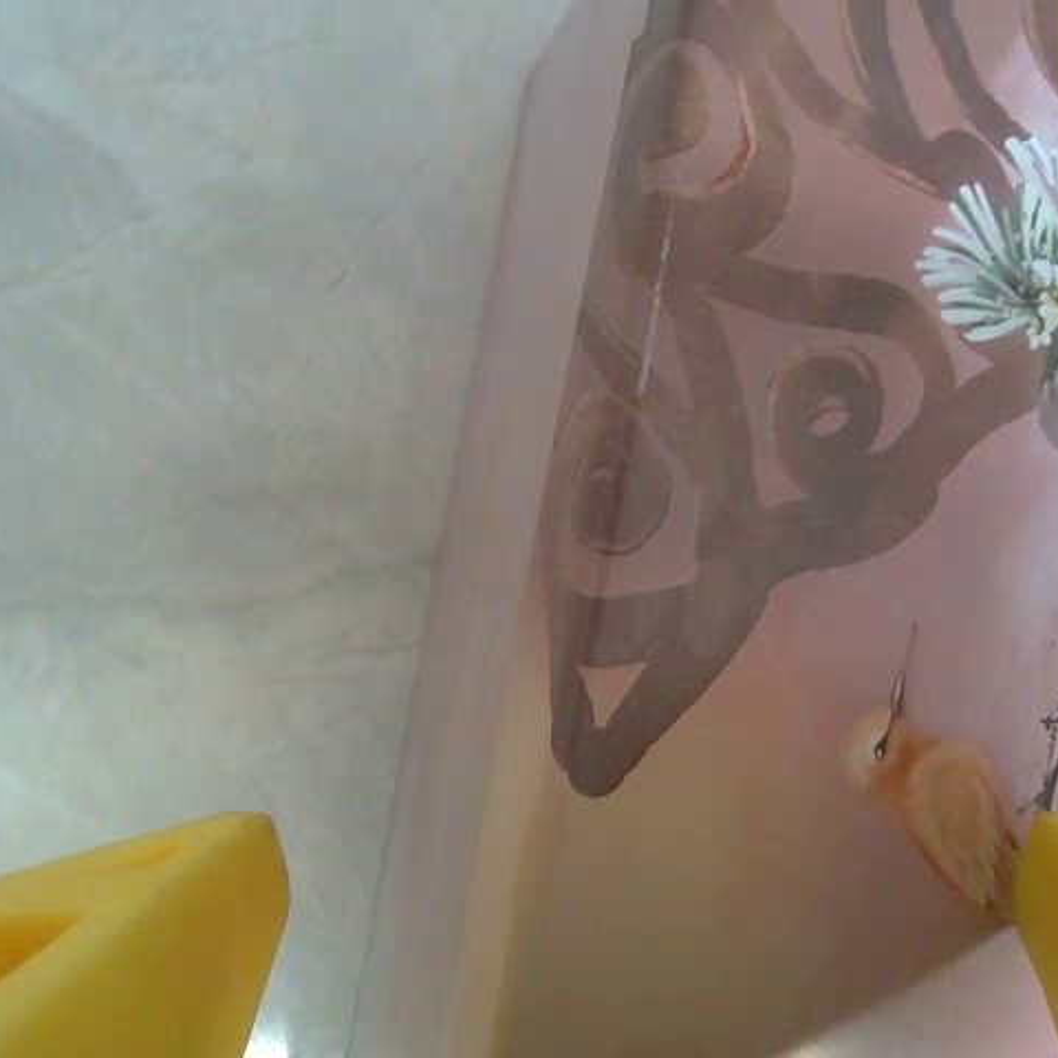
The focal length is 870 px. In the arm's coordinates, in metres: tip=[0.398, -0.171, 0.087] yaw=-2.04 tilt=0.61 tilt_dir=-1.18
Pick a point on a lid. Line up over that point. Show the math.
Lid: at (878, 552)
Where the gripper would land: (653, 859)
Gap right in the picture ≈ 0.019 m
Gap up in the picture ≈ 0.032 m
Picture right, in the arm's axes = (cos(yaw), sin(yaw)) = (cos(-2.04), sin(-2.04)) = (-0.452, -0.892)
Picture up, in the arm's axes = (-sin(yaw), cos(yaw)) = (0.892, -0.452)
Move = gap right · picture right + gap up · picture up = 0.019 · (-0.452, -0.892) + 0.032 · (0.892, -0.452) = (0.020, -0.031) m
Goal = tip + move = (0.398, -0.171) + (0.020, -0.031) = (0.418, -0.202) m
Length of the move = √(0.020² + (-0.031)²) = 0.037 m
Lined up before moving (within 0.02 m)? 0.037 ≥ 0.02, so no
